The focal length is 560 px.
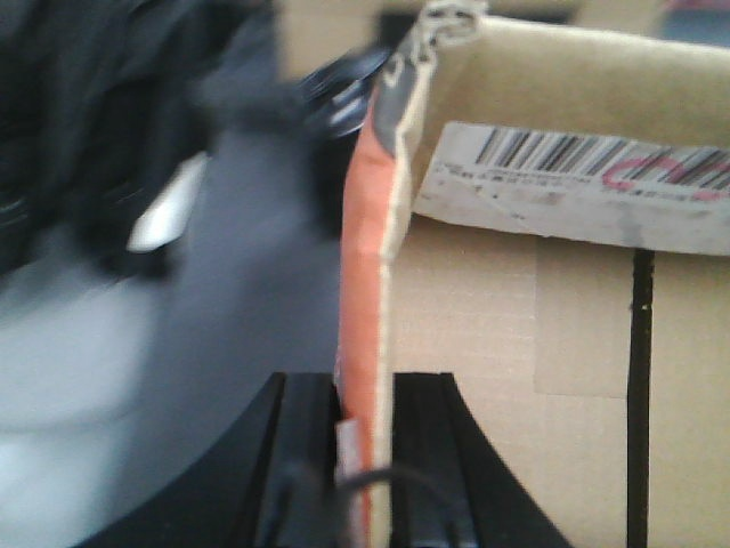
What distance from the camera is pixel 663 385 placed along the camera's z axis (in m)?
0.254

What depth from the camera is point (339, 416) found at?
9.1cm

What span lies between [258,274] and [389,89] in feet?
1.946

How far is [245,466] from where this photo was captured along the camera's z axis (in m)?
0.076

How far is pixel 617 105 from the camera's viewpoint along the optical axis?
0.386ft

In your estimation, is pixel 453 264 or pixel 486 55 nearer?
pixel 486 55

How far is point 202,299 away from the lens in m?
0.659

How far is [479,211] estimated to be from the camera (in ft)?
0.639

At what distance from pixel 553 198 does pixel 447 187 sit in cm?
3.2

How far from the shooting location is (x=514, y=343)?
249mm

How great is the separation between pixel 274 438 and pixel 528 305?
0.187m

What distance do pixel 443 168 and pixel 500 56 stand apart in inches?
1.95

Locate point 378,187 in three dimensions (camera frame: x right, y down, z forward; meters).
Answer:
(0.004, -0.010, 0.093)

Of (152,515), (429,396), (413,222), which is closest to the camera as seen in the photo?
(152,515)

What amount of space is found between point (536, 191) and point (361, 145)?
8.4 cm

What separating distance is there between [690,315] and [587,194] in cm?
12.8

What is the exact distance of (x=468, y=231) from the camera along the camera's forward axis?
240mm

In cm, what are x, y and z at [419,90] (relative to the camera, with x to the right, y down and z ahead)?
(1.1, -2.7, 9.8)

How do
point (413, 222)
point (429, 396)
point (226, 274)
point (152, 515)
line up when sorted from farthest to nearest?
point (226, 274) > point (413, 222) > point (429, 396) > point (152, 515)

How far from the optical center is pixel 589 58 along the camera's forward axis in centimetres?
10.8

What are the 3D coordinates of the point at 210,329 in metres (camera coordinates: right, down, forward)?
(-0.161, 0.091, 0.636)

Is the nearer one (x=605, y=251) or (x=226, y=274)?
(x=605, y=251)

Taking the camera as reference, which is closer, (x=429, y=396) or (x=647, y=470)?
(x=429, y=396)
